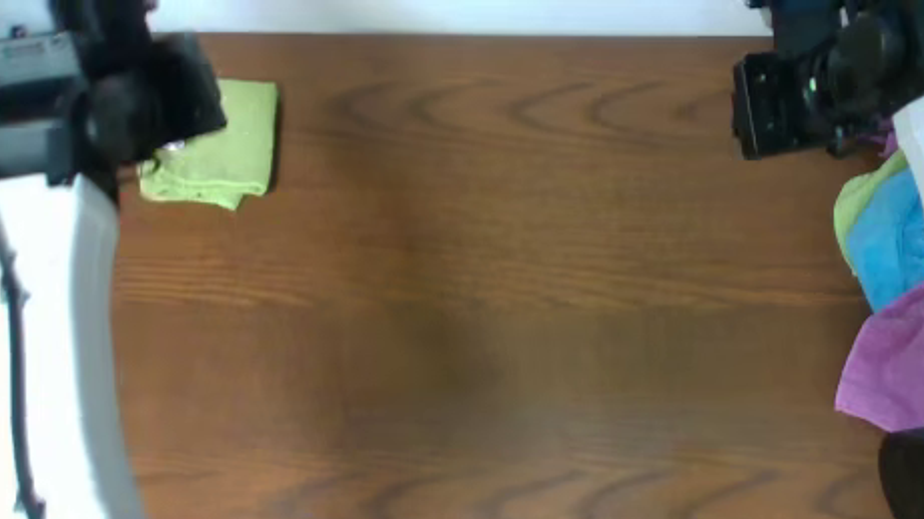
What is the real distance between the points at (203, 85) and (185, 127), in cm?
3.3
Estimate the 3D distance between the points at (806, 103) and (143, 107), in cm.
41.8
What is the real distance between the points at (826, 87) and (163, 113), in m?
0.425
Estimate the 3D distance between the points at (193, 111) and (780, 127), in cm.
39.9
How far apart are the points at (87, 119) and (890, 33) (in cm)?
41.0
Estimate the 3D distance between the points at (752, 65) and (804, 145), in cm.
6.5
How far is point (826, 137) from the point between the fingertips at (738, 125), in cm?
10.3
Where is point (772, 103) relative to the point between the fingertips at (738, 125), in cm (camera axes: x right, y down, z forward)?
0.4, 1.1, -10.2
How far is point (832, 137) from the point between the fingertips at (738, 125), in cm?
10.3
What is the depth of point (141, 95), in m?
0.569
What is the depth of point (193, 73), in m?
0.612
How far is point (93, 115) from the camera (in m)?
0.467
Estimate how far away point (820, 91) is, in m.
0.574
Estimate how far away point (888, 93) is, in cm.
49.1
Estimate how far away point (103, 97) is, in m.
0.495
